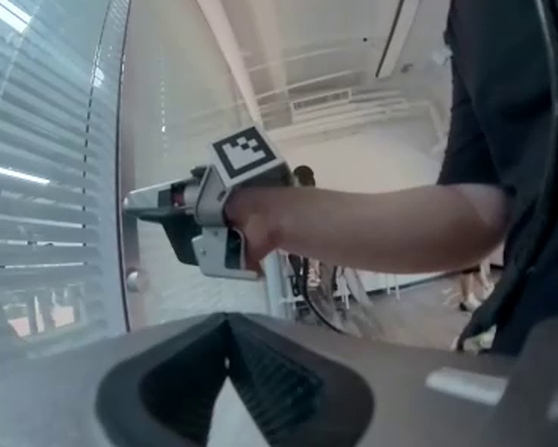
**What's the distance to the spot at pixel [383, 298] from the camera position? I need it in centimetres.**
302 centimetres

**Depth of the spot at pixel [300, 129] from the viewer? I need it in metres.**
3.09 metres

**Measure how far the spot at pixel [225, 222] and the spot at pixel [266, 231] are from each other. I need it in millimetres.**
40 millimetres

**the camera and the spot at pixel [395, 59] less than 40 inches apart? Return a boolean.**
false

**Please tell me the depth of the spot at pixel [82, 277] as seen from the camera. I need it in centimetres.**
19 centimetres

